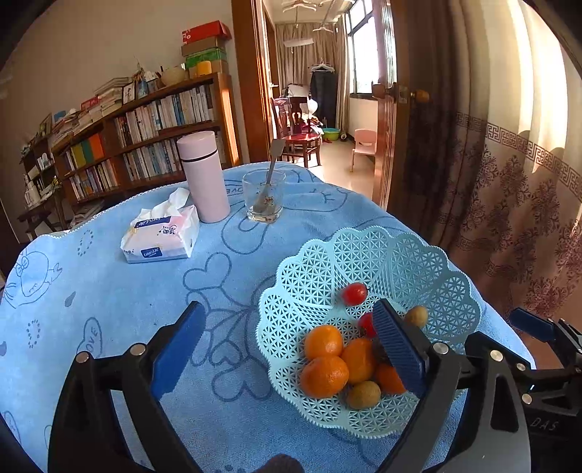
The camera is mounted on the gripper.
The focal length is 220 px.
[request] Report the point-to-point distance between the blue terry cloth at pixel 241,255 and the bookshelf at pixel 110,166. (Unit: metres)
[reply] 1.555 metres
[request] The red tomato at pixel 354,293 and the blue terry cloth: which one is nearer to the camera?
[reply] The red tomato is in front.
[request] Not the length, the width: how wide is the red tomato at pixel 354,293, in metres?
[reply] Maybe 0.029 metres.
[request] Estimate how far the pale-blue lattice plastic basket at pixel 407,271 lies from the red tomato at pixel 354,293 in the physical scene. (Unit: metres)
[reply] It comes to 0.072 metres.
